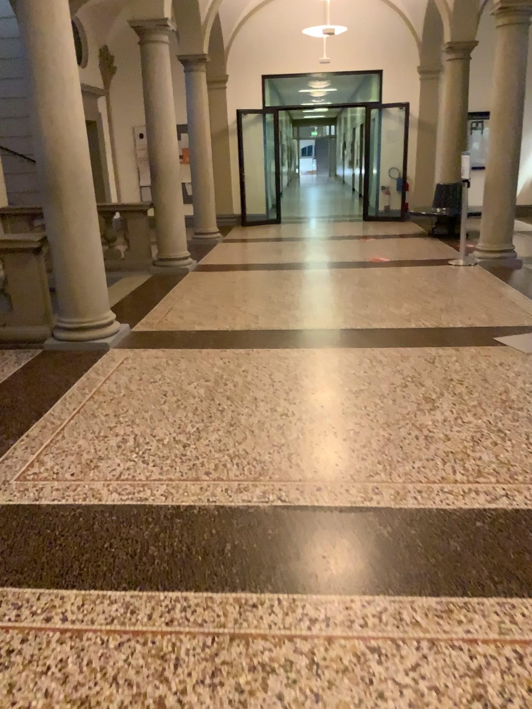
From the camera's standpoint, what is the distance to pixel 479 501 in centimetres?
251

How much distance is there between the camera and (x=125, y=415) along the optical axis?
3.45 metres

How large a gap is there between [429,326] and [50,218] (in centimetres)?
312

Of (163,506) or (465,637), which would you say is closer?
(465,637)

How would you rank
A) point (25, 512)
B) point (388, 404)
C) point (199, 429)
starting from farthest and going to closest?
point (388, 404), point (199, 429), point (25, 512)

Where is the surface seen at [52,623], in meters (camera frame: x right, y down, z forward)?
(-0.69, 0.90, 1.92)

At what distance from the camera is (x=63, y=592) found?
2043 mm

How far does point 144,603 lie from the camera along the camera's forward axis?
6.52 feet

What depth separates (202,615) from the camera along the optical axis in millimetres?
1938

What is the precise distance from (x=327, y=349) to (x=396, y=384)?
32.6 inches

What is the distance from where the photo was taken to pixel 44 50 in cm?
411

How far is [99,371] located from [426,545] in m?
2.68

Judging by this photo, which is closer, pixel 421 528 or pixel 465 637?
pixel 465 637

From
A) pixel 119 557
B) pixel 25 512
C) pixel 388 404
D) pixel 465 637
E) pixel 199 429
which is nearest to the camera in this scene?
pixel 465 637

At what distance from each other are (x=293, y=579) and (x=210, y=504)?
1.98 feet

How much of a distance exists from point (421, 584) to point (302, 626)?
0.46 meters

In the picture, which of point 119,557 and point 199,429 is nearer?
point 119,557

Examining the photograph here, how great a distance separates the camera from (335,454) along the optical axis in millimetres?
2949

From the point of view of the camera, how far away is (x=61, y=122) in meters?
4.27

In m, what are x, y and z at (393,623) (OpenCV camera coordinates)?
(0.41, 0.89, 1.89)

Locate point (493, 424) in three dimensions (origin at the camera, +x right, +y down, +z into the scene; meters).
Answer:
(1.24, 0.42, 3.20)

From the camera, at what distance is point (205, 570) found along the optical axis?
214cm

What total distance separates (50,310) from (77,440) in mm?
1921
